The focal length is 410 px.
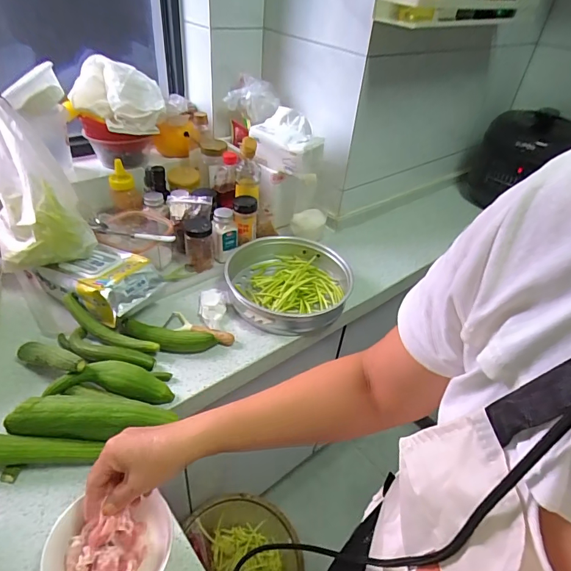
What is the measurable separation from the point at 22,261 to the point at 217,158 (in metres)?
0.46

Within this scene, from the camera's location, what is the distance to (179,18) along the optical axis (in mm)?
926

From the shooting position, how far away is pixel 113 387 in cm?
60.5

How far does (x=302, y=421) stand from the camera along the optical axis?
0.42m

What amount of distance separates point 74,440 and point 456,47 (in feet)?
3.75

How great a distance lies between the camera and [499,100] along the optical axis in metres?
1.23

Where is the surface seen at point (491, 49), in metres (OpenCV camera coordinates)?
(0.545, -0.624, 1.075)

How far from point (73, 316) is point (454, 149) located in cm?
115.9

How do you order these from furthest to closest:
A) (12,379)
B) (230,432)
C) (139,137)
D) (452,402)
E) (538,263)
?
(139,137) > (12,379) > (230,432) > (452,402) > (538,263)

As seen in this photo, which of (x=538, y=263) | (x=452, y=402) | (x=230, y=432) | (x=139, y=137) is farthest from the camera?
(x=139, y=137)

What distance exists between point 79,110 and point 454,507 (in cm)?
103.5

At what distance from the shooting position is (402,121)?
3.439 feet

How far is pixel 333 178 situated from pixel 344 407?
72.4 cm

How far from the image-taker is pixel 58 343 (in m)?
0.70

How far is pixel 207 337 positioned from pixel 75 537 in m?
0.34

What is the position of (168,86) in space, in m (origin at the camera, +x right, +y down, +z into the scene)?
(-0.349, -0.594, 1.216)

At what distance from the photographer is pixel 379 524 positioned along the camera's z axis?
1.284 feet

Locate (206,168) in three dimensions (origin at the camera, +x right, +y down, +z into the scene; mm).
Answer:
(-189, -279, 975)

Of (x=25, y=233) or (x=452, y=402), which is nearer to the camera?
(x=452, y=402)

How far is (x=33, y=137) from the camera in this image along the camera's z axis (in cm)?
73.3

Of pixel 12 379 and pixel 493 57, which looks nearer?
pixel 12 379

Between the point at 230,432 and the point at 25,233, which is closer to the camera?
the point at 230,432

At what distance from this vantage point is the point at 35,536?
480mm
